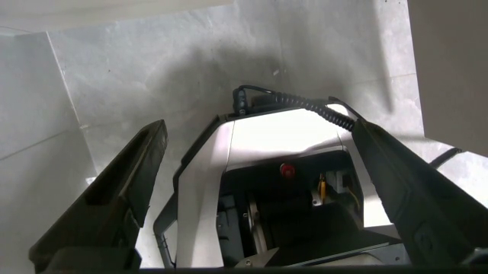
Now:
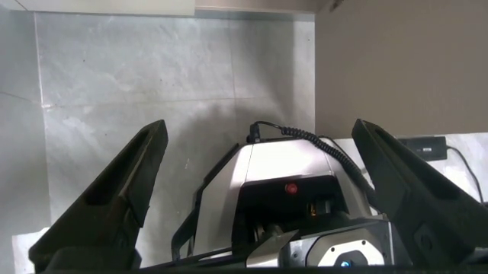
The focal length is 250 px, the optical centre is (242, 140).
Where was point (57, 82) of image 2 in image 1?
[88, 99]
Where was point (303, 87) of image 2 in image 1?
[371, 70]
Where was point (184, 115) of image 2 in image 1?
hidden
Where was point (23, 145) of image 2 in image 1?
[75, 180]
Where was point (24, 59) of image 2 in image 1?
[49, 86]
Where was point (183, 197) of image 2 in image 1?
hidden
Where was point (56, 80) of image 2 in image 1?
[86, 97]
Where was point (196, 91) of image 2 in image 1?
hidden
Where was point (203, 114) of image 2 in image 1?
hidden
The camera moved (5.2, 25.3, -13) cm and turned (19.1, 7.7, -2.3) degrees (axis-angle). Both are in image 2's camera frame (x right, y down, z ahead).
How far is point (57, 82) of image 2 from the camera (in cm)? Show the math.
In image 1: (88, 99)
Lens distortion: small
With the camera's turn undone = (88, 99) rotated by (-19.1, -7.7, 2.3) degrees = (38, 176)
Parallax in y = 176 - 82 = 94 px
Pixels from centre = 176 - 140 = 36 px
Depth = (focal length * move down - pixels from centre * move ahead) / parallax = (250 * 25.3 - 36 * (-13)) / 94 = (6325 - (-468)) / 94 = 6793 / 94 = 72.3 cm
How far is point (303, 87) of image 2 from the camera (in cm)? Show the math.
In image 1: (371, 70)
Lens distortion: small
With the camera's turn undone = (371, 70) rotated by (-19.1, -7.7, 2.3) degrees = (328, 161)
Parallax in y = 161 - 87 = 74 px
Pixels from centre = 161 - 140 = 21 px
Depth = (focal length * move down - pixels from centre * move ahead) / parallax = (250 * 25.3 - 21 * (-13)) / 74 = (6325 - (-273)) / 74 = 6598 / 74 = 89.2 cm
